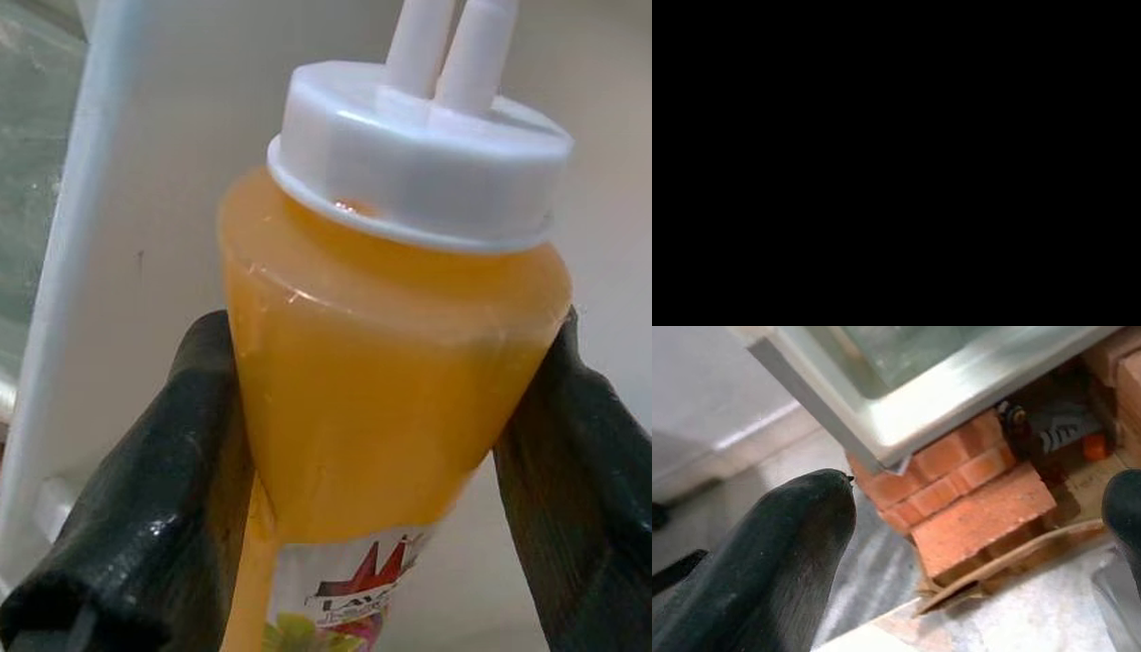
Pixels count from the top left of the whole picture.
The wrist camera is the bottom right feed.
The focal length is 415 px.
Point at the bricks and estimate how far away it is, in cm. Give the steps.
Position in the image: (980, 518)
Endpoints: (921, 564), (1048, 489)
Size in the image = √((1048 - 921)² + (564 - 489)²) = 147 px
True size ≈ 19.9 cm
Distance = focal length · true size / size in the image = 415 · 19.9 / 147 = 56.2 cm
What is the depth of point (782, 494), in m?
0.079
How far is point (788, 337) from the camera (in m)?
0.349
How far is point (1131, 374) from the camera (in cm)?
46.1
